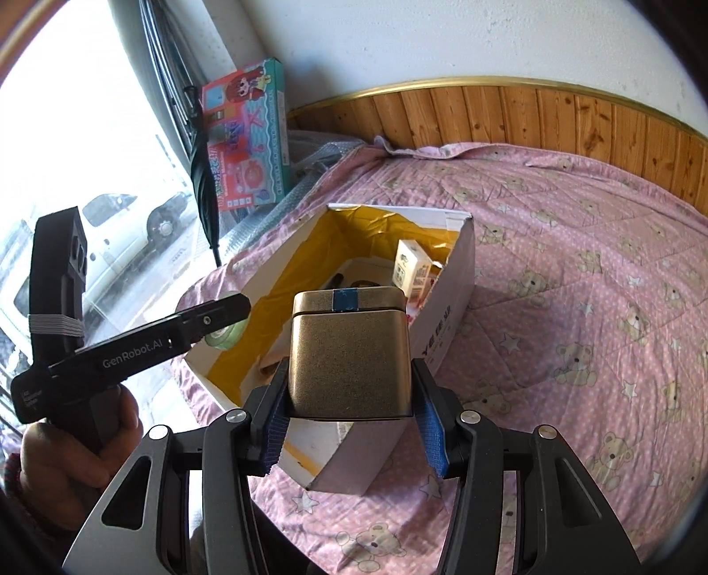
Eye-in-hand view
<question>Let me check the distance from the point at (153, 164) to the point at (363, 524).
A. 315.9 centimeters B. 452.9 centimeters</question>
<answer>B</answer>
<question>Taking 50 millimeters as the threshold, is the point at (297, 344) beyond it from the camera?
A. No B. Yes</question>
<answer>B</answer>
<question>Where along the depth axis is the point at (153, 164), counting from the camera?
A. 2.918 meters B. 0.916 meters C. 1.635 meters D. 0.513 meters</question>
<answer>A</answer>
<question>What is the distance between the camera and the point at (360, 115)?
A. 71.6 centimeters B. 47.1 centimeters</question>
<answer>A</answer>
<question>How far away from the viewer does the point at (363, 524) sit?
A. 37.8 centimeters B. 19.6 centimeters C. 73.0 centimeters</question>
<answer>B</answer>
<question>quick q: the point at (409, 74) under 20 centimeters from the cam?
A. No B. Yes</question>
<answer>A</answer>
